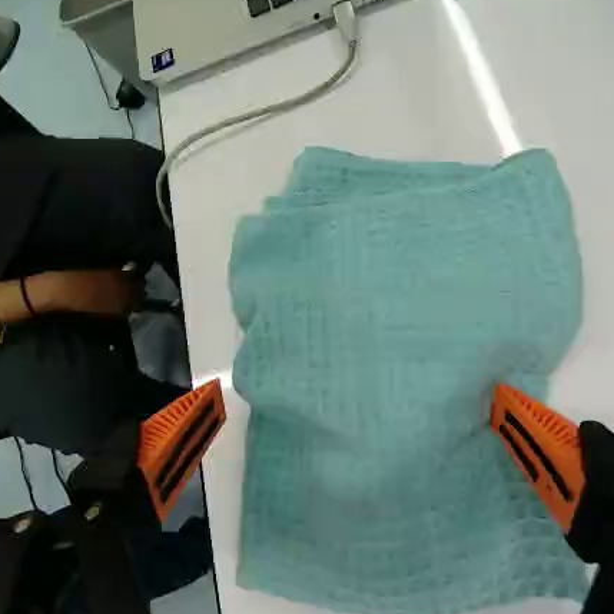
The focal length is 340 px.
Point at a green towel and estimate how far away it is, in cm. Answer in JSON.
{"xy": [397, 314], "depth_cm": 17.4}
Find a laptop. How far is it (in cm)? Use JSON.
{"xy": [198, 12], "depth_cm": 26.7}
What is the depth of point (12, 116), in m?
0.582
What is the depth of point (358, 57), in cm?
24.3
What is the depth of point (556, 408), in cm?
17.2
